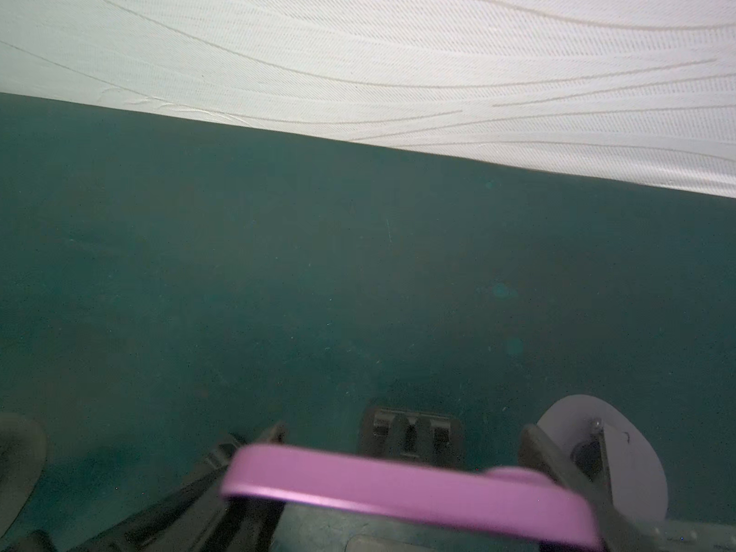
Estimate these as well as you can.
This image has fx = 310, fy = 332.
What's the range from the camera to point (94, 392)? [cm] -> 25.8cm
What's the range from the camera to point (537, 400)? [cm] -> 21.2cm
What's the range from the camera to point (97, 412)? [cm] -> 25.1cm
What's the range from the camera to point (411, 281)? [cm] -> 26.4cm
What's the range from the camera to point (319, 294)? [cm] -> 27.0cm
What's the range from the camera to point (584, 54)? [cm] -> 22.0cm
